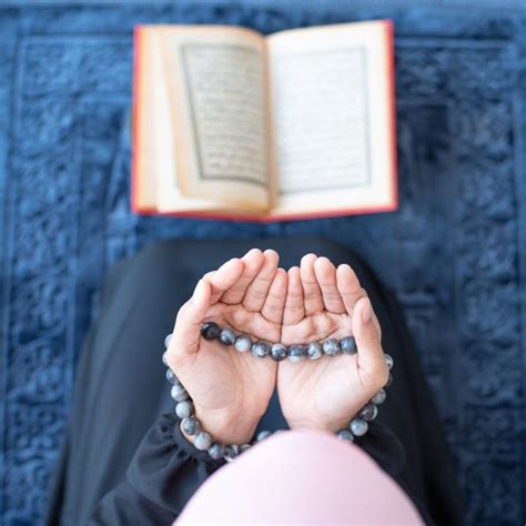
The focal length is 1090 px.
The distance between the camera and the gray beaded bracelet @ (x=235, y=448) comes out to 821 millimeters.
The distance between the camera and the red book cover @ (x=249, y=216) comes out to 1200 millimeters.
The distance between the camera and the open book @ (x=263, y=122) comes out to 1195 millimeters.
